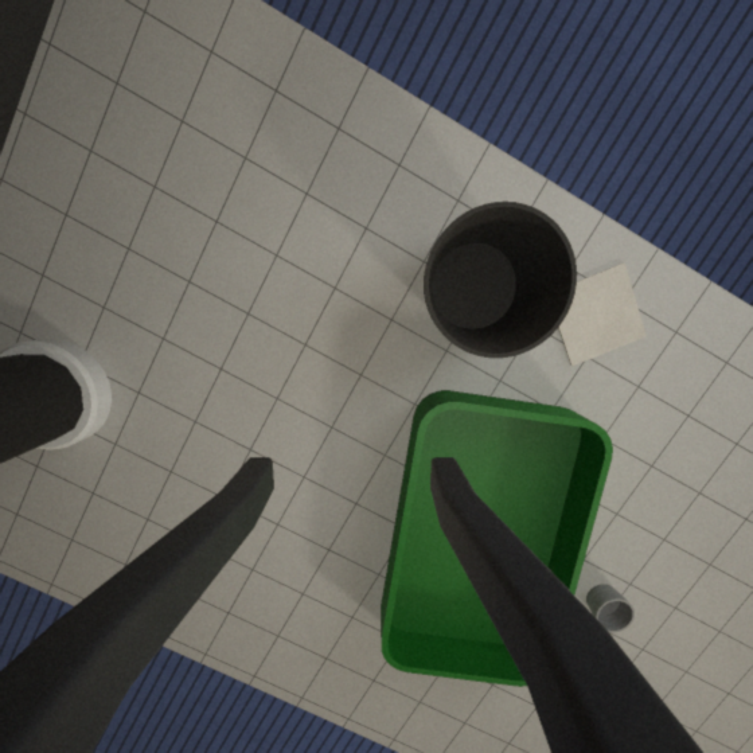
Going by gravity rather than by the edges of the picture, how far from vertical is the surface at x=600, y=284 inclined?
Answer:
90°.
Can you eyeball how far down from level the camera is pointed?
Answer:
79°.
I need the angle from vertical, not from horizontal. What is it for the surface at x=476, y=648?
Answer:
0°.
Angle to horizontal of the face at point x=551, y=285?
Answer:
82°.
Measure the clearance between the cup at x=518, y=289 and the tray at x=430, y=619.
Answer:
4.2 cm.
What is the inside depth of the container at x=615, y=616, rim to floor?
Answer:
1.6 cm.
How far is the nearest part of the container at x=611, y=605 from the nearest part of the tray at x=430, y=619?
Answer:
3.6 cm.
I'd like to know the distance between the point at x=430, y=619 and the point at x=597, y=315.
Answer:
31.0 cm.
